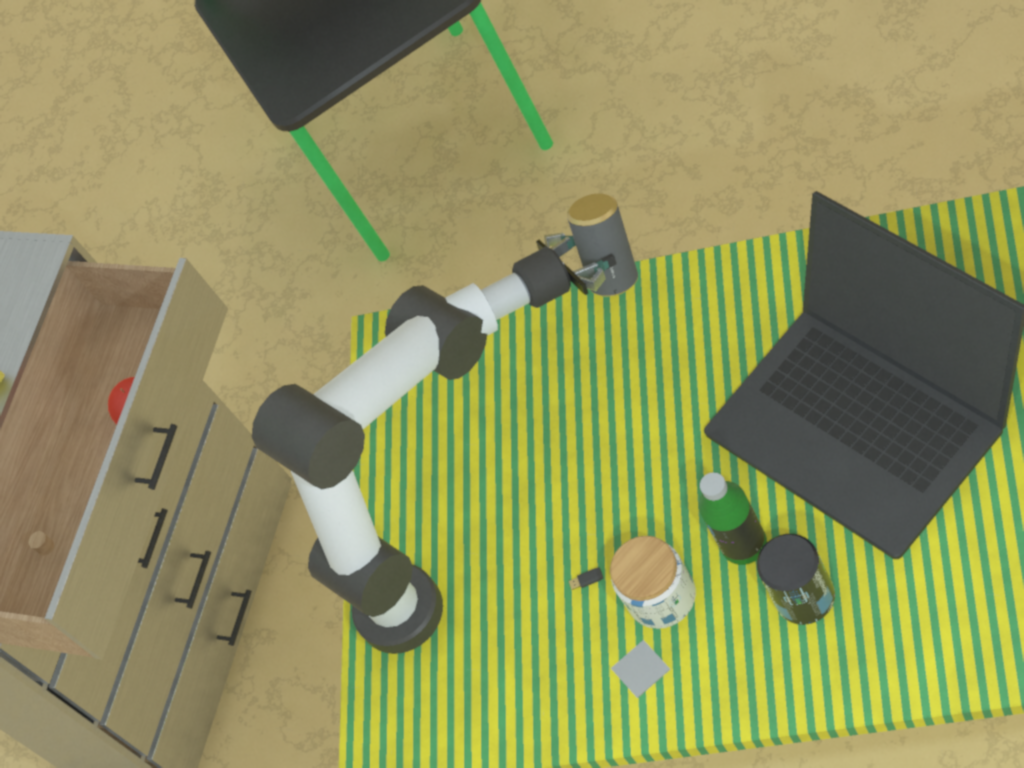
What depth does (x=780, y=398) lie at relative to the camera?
8.809 ft

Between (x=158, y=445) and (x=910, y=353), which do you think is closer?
(x=910, y=353)

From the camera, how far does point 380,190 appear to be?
4.125 meters

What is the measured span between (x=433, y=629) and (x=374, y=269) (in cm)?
145.8

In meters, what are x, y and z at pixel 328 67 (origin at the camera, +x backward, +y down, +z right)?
(-3.691, -0.556, -0.322)

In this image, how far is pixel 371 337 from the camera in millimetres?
2957

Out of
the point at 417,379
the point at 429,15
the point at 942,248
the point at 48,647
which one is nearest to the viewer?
the point at 417,379

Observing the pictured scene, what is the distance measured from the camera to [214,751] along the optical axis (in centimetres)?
362.8

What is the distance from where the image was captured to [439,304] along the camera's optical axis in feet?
8.593

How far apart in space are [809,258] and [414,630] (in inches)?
27.13

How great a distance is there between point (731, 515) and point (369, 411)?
44.7 cm

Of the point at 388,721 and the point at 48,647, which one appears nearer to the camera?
the point at 388,721

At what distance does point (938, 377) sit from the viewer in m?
2.605

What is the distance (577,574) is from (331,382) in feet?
1.428

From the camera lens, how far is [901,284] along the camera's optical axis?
2570 millimetres

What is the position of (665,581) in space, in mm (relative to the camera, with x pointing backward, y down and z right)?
(-2517, 236, 184)

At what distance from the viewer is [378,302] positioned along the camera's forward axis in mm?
3991
